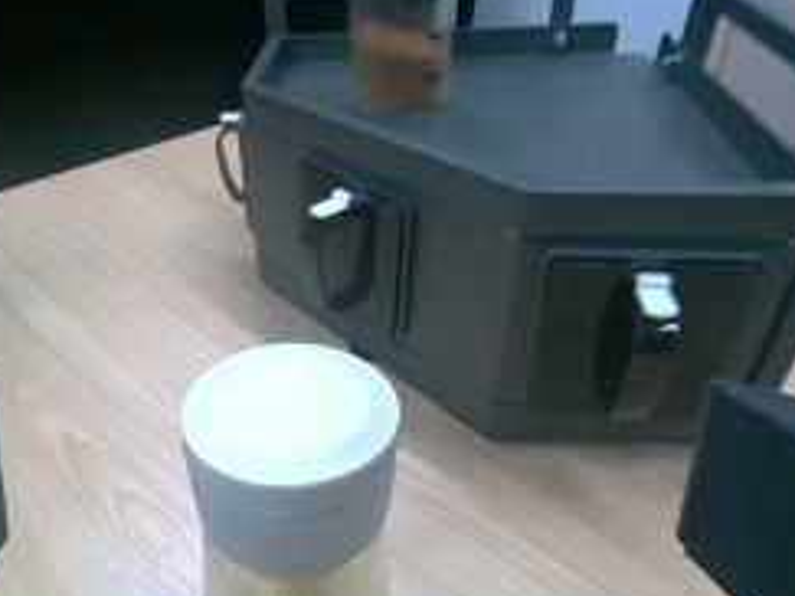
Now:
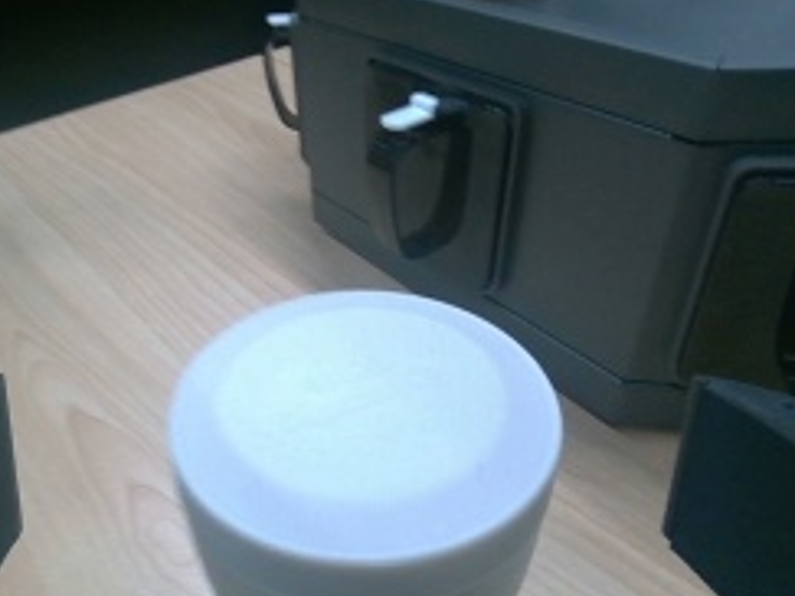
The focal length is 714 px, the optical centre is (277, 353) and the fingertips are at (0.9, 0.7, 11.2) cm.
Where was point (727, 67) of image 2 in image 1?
[534, 190]
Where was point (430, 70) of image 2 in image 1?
[345, 172]
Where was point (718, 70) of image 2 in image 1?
[527, 191]
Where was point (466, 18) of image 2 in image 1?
[368, 139]
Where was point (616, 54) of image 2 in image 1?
[472, 170]
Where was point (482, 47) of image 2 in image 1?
[386, 156]
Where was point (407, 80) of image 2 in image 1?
[328, 178]
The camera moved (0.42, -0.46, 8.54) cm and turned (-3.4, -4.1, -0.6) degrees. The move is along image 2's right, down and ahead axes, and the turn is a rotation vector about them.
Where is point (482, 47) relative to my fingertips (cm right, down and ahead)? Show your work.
Same point in image 1: (386, 156)
Lens distortion: small
Without the rotation = (386, 156) rotated by (3.4, 4.1, 0.6) degrees = (444, 108)
Disparity in y = 108 - 47 = 61 px
Pixels from centre = 108 - 353 = -245 px
Depth = (focal length × move down - pixels from centre × move ahead) / disparity = (714 × (-0.46) - (-245) × 8.54) / 61 = (-328.44 - (-2092.3)) / 61 = 1763.86 / 61 = 28.9 cm
Right of the camera ≈ 8.4 cm
Down from the camera ≈ -12.5 cm
From the fingertips = (right, down, depth) - fingertips = (8.4, -12.5, 28.9) - (0.9, 0.7, 11.2) = (7.5, -13.2, 17.7) cm
Between the fingers? no
